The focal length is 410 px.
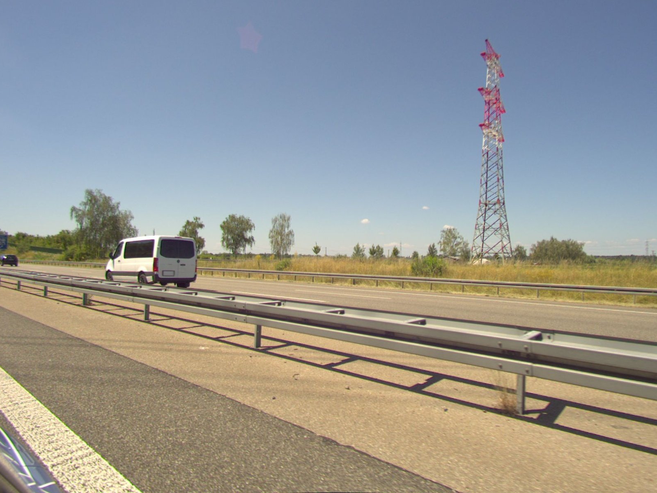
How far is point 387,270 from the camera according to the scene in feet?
103

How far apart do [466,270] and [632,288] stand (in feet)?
32.7

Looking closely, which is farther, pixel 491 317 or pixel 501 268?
pixel 501 268

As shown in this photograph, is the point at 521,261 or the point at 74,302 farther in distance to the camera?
the point at 521,261

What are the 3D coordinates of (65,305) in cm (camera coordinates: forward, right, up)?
(1204, -761, -167)

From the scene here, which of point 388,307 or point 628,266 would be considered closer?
point 388,307

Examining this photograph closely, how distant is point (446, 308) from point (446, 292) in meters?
9.48

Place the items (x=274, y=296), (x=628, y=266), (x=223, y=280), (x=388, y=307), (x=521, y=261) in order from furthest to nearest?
(x=521, y=261) → (x=628, y=266) → (x=274, y=296) → (x=223, y=280) → (x=388, y=307)

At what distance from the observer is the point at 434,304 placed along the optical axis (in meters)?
15.3

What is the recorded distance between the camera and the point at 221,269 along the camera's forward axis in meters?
16.1

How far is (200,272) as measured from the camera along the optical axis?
15415 millimetres

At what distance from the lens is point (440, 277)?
86.7 feet

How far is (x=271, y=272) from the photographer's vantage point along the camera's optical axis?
38.3 m

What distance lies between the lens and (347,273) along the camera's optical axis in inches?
1290

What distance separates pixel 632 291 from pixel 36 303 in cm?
2253

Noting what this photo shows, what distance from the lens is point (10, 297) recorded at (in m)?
14.2

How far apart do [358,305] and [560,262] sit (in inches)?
688

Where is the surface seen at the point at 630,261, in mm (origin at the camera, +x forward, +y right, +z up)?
(21477, 16139, -799)

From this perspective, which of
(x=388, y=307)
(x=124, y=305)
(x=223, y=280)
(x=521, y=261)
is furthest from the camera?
(x=521, y=261)

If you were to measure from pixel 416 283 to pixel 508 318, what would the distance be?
537 inches

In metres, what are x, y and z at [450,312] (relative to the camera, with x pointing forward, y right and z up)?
(12.39, 3.73, -1.95)

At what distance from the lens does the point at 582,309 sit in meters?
15.1

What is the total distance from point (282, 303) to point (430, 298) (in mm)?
8067
